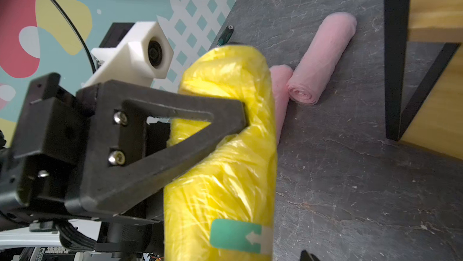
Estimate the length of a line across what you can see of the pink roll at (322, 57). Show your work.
Actual size ≈ 5.3 cm
Opposite edges: (307, 49), (335, 64)
Size in the image = √((335 - 307)² + (64 - 49)²) = 32 px
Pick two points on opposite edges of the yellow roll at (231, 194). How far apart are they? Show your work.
Actual size ≈ 5.2 cm
Opposite edges: (164, 193), (274, 195)
Size in the image = √((274 - 164)² + (195 - 193)²) = 110 px
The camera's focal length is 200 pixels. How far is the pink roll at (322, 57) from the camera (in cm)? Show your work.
Depth = focal length × actual size / size in the image = 200 × 5.3 / 32 = 33.1 cm
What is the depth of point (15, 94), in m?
0.431
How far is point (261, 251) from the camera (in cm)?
7.8
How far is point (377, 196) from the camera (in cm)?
24.7
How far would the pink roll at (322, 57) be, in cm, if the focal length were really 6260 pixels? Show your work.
Depth = focal length × actual size / size in the image = 6260 × 5.3 / 32 = 1036.8 cm
